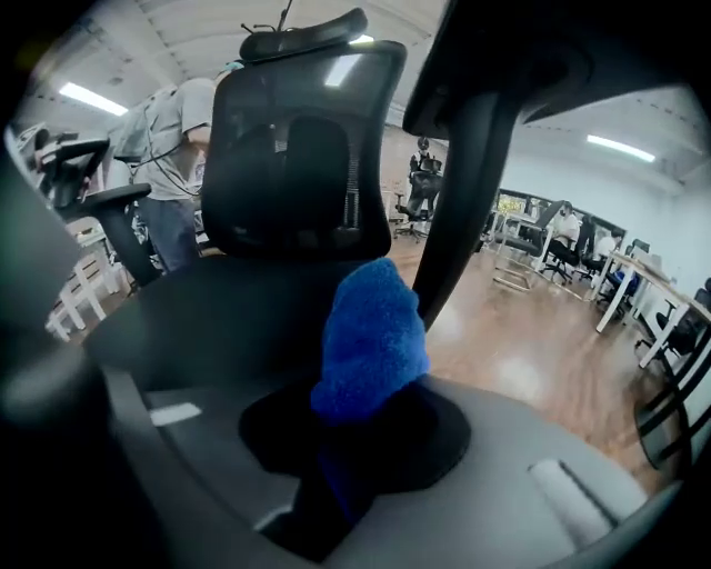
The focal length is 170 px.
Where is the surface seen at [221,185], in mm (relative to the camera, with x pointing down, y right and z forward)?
(-222, -308, 287)

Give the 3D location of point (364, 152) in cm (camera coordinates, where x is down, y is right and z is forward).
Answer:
(-23.9, 1.4, 26.3)

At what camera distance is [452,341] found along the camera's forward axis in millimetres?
859

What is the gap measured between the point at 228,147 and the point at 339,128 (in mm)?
258

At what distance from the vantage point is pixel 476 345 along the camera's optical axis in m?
0.823

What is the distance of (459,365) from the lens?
0.719 m

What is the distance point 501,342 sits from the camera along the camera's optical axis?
82.0 centimetres

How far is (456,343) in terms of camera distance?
33.25 inches

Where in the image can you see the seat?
[212, 317]

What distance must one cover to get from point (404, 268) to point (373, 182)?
1462 millimetres

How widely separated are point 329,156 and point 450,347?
0.991 meters

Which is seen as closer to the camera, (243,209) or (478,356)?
(243,209)

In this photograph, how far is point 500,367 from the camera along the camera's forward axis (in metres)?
0.673

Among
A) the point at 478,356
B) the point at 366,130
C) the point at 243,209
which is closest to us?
the point at 366,130

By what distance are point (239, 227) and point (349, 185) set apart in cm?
27.9

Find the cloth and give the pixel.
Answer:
(372,339)

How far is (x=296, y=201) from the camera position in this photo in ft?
1.028

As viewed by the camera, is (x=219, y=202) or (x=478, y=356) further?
(x=478, y=356)

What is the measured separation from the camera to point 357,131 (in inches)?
9.72
